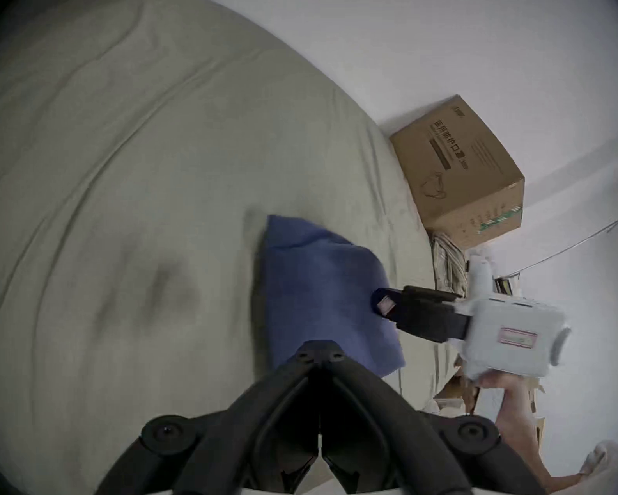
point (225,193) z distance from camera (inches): 8.9
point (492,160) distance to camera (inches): 26.0
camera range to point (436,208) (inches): 32.5
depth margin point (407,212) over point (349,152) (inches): 7.4
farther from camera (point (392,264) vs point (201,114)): point (392,264)
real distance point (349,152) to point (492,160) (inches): 26.6
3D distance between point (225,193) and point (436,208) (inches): 34.4
